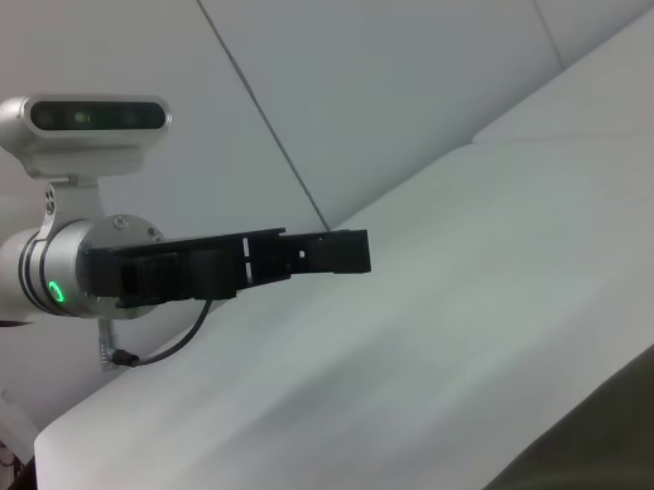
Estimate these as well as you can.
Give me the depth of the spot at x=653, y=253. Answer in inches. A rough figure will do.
Roughly 19 inches.
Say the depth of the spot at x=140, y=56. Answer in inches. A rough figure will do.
Roughly 33 inches.
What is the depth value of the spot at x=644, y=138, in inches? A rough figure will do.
Roughly 26 inches.
